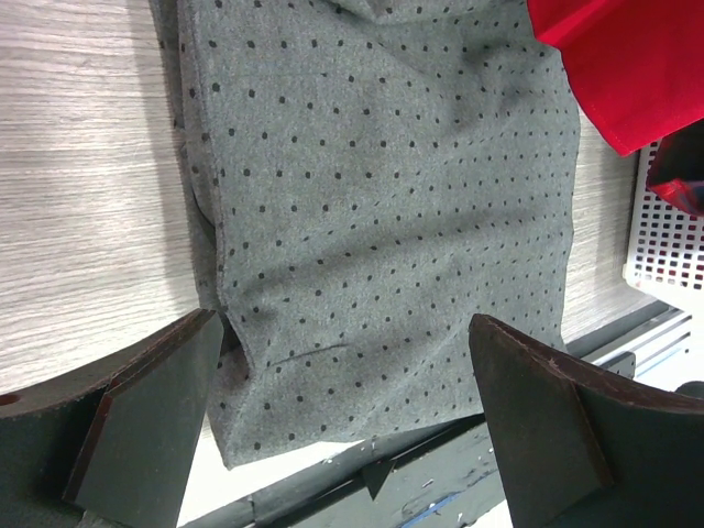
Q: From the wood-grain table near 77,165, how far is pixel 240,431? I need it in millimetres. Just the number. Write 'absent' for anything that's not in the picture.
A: 164
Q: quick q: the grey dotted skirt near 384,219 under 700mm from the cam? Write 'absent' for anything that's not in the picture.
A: Yes.
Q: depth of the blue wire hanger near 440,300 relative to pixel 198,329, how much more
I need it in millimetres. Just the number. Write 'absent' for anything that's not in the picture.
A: absent
